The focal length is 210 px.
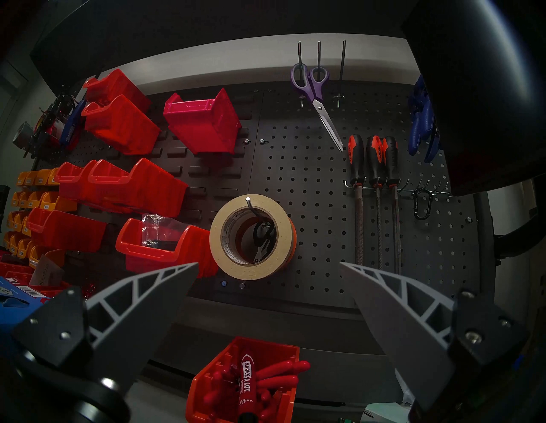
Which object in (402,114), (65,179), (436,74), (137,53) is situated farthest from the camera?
(137,53)

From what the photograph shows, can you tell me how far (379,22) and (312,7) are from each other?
0.609 feet

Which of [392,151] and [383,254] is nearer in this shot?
[383,254]

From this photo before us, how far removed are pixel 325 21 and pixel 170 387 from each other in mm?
953

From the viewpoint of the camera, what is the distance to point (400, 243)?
1.121 ft

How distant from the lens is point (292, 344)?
0.335 m

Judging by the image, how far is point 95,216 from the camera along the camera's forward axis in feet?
1.580

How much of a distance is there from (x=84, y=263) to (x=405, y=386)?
2.335 ft

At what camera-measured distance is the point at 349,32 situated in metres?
0.498

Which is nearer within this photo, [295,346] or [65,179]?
[295,346]

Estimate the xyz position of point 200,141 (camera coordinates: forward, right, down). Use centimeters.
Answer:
(41.1, -14.0, -13.9)

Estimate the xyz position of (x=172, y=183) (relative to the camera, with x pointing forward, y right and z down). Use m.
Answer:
(0.389, -0.187, -0.051)

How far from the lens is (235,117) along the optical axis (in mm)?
430

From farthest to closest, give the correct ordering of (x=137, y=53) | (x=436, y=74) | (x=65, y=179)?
(x=137, y=53) → (x=65, y=179) → (x=436, y=74)

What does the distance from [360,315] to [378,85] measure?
1.652ft

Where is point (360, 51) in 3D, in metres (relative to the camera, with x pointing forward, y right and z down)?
(0.631, 0.315, -0.548)

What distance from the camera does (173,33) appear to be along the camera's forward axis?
537 millimetres

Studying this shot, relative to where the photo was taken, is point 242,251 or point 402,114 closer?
point 242,251

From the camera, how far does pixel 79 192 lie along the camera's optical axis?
324 millimetres

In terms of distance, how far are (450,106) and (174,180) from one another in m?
0.470

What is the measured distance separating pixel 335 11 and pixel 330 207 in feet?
1.701

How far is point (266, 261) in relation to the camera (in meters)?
0.262

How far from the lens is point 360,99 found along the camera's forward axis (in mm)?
447
